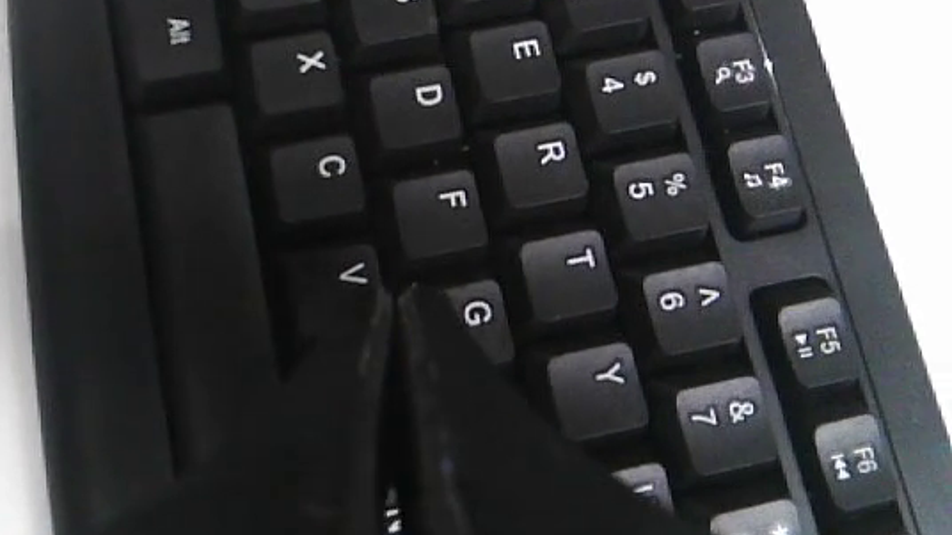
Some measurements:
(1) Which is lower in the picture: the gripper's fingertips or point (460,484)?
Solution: point (460,484)
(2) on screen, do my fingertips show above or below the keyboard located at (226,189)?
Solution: below
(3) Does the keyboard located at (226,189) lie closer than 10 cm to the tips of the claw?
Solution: yes
